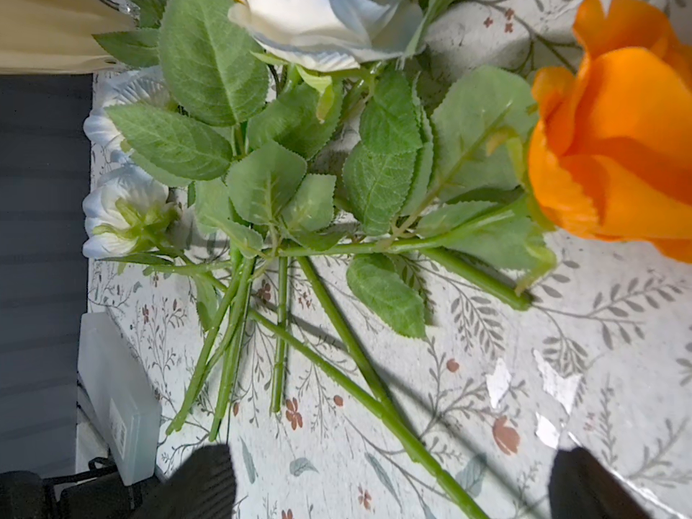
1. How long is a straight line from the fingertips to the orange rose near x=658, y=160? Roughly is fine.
Approx. 8 centimeters
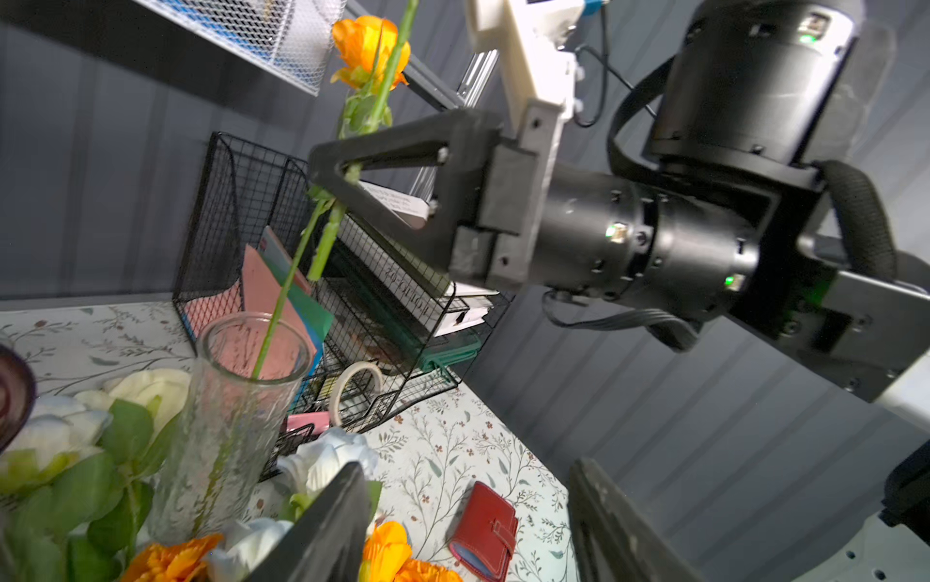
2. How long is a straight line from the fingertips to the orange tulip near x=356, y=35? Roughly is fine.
Approx. 34 centimeters
